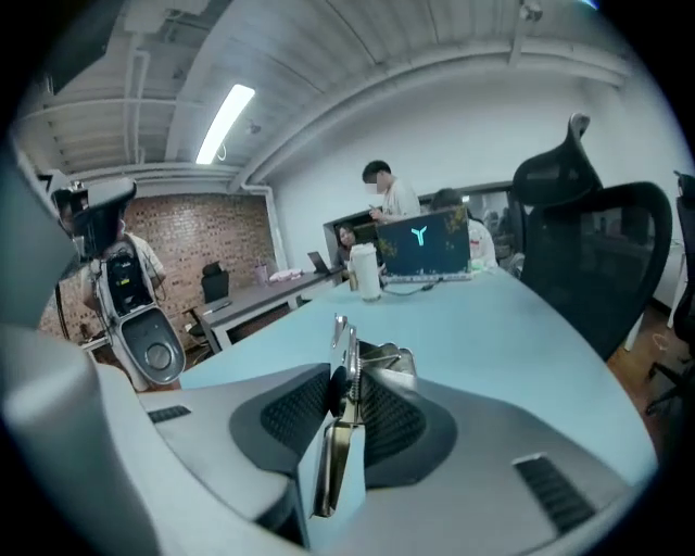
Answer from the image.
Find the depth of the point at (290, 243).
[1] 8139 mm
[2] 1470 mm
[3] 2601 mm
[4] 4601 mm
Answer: [3] 2601 mm
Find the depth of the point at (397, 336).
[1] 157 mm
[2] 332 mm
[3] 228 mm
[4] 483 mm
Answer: [2] 332 mm
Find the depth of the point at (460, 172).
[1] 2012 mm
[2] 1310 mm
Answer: [2] 1310 mm
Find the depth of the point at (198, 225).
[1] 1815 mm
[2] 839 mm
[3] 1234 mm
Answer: [1] 1815 mm
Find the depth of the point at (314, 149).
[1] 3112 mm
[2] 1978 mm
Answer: [2] 1978 mm
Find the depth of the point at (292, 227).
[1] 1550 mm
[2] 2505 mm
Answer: [2] 2505 mm
